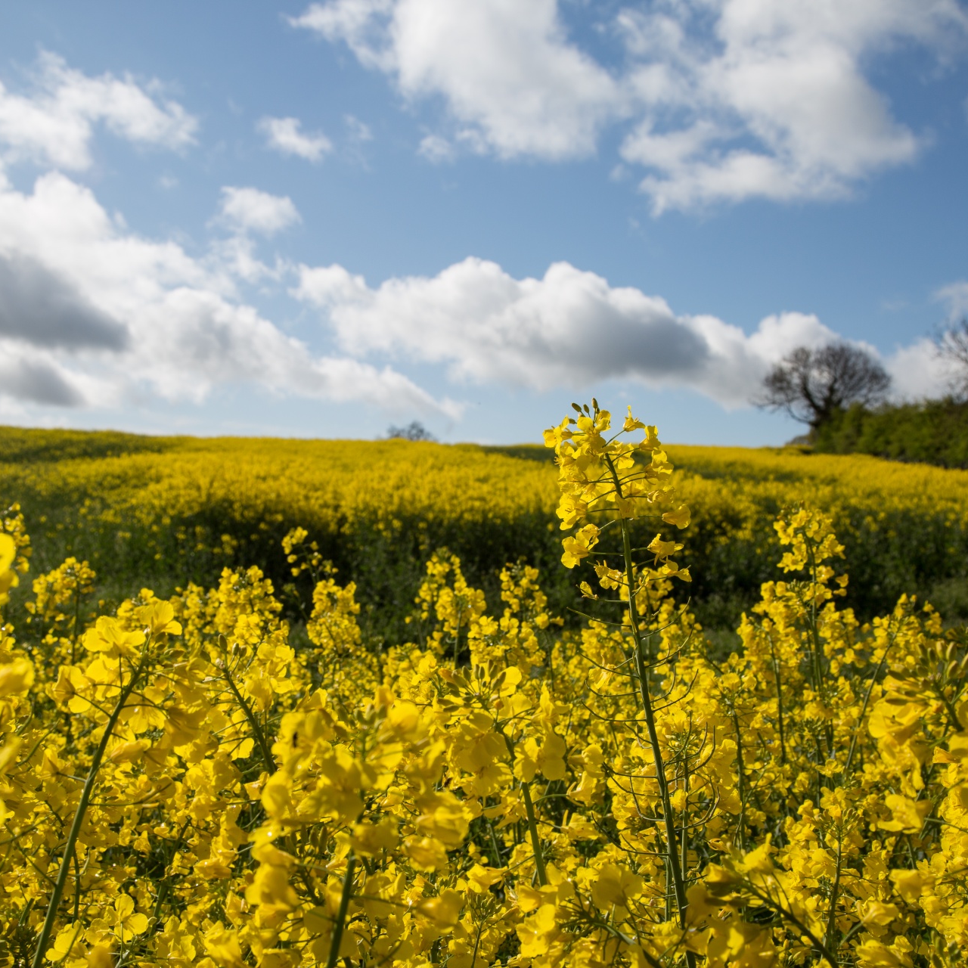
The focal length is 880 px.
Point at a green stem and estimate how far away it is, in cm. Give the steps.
Pixel: (653, 732)
Opposite edges: (609, 462), (692, 963)
Apparent size = √((692 − 609)² + (963 − 462)²) = 508 px
Physical size ≈ 42.0 cm
Depth = focal length × physical size / apparent size = 880 × 42.0 / 508 = 72.8 cm
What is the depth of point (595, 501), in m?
0.776
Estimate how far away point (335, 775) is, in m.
0.627
